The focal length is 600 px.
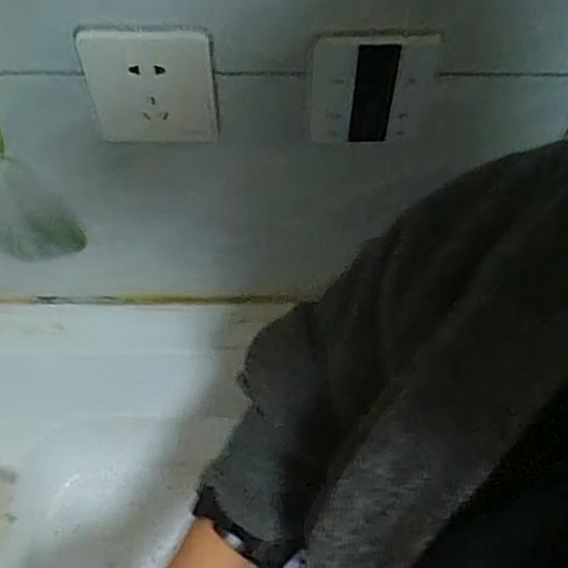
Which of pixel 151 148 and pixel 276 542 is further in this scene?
pixel 151 148

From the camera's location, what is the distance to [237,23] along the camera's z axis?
379mm

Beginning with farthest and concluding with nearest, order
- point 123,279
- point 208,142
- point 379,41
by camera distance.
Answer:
1. point 123,279
2. point 208,142
3. point 379,41

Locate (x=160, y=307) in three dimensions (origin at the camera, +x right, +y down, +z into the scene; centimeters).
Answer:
(-13.9, 2.6, 67.3)

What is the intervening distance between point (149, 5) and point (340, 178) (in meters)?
0.201

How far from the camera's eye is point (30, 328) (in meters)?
0.666

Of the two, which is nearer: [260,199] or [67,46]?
[67,46]

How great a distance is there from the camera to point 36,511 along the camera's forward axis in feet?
2.085

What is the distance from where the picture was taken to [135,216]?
56.0cm

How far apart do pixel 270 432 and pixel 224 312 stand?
281 millimetres

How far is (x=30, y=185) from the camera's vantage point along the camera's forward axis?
0.504 meters

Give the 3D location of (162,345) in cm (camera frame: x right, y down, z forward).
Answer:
(-13.6, 6.9, 66.5)

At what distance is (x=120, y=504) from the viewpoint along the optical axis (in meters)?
0.652

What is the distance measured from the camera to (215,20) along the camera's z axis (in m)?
0.371

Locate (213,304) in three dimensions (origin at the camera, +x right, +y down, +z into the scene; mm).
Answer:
(-80, 23, 673)

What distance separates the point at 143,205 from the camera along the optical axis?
0.547 m

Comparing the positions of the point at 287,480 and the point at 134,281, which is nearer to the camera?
the point at 287,480

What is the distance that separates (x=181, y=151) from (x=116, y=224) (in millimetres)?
137

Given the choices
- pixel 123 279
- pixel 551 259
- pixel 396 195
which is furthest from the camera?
pixel 123 279

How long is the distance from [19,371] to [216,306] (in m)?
0.224

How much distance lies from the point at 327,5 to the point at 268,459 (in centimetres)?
30.4

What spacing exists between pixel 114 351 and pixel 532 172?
516mm

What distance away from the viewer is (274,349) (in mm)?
418
